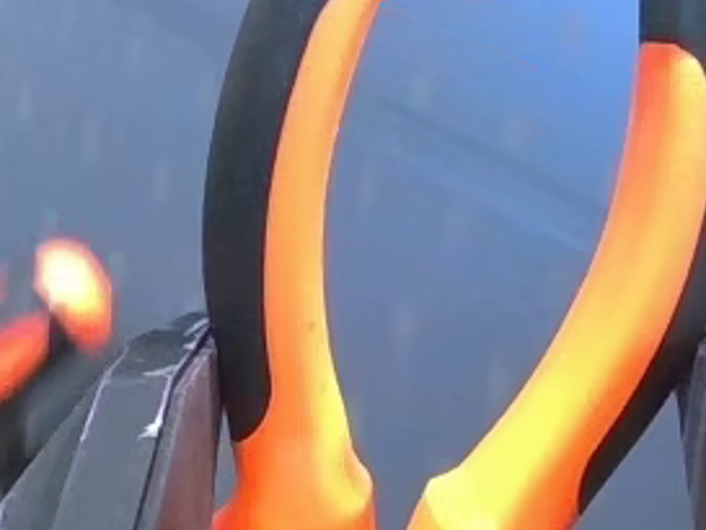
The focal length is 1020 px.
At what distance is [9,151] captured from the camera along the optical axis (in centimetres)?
28.2

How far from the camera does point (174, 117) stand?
26.4 cm

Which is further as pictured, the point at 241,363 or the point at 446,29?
the point at 446,29

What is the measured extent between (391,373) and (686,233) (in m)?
0.122

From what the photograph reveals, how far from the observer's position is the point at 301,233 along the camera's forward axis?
0.121 metres

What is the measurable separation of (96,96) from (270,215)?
0.553 ft

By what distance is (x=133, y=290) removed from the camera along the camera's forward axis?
0.263 metres

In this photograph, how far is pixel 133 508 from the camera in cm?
9.4

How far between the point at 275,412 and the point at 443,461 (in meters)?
0.112

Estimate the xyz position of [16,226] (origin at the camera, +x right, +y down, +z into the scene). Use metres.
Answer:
(-0.091, -0.010, 0.278)

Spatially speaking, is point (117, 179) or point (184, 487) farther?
point (117, 179)

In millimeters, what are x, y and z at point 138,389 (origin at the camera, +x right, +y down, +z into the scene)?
(-23, 14, 112)

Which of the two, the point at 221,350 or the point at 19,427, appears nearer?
the point at 221,350

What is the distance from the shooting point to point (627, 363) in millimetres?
124

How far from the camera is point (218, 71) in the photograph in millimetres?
260

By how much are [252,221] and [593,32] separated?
5.23 inches

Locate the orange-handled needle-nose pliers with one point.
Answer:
(570, 358)

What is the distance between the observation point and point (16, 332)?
0.733 ft
